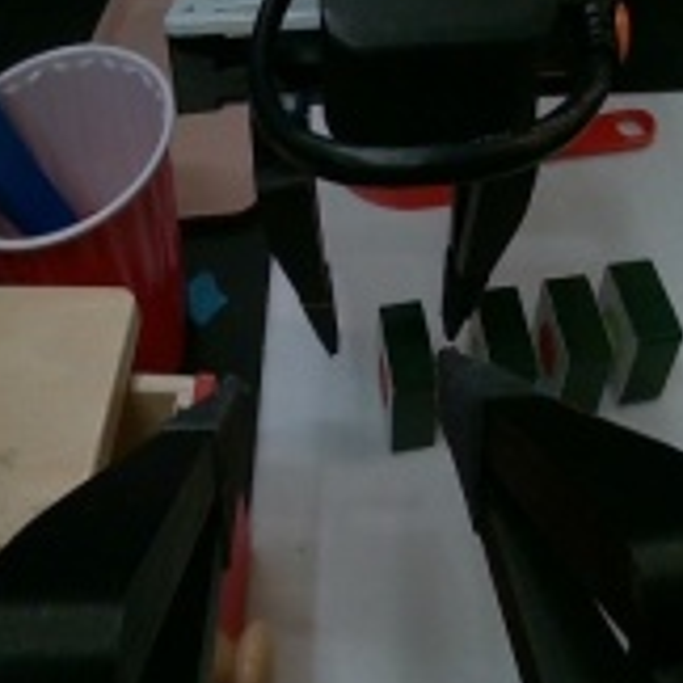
Point to the red cup. -> (52,162)
Determine whether the spot at (545,655) is located at a distance greater than 50 millimeters from the camera. Yes or no? -> yes
